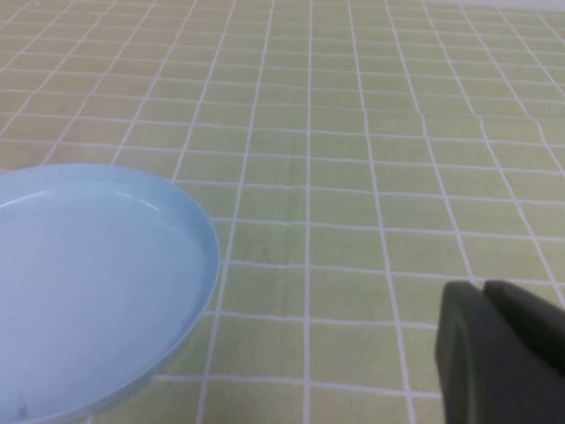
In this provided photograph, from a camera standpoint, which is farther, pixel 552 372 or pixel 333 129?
pixel 333 129

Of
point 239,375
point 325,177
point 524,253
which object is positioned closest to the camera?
point 239,375

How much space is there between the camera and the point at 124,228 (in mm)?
356

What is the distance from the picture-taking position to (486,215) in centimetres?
38.9

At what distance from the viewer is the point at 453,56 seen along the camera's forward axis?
0.615 meters

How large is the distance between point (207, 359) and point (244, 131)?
242 mm

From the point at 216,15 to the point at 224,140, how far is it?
12.30 inches

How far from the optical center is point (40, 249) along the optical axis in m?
0.338

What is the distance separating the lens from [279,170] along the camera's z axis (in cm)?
42.4

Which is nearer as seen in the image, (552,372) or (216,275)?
(552,372)

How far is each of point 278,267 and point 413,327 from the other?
0.294 feet

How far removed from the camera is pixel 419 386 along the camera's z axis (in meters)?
0.276

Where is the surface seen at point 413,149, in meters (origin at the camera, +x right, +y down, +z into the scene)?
(0.113, -0.063, 0.456)

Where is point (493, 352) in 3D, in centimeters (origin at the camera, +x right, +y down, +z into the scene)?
(3.3, 2.0, 8.5)

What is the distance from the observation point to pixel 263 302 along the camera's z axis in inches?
12.43

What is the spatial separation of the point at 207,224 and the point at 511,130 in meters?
0.307

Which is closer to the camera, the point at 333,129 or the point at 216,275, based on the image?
the point at 216,275

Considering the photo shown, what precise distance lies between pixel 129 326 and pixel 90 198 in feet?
0.398

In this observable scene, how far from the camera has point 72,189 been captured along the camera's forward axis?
37.6 cm

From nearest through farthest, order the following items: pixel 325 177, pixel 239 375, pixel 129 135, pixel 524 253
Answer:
pixel 239 375, pixel 524 253, pixel 325 177, pixel 129 135

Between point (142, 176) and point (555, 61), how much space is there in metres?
0.501

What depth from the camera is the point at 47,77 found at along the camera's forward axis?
535 mm

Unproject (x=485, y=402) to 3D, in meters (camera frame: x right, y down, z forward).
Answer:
(0.027, 0.023, 0.070)
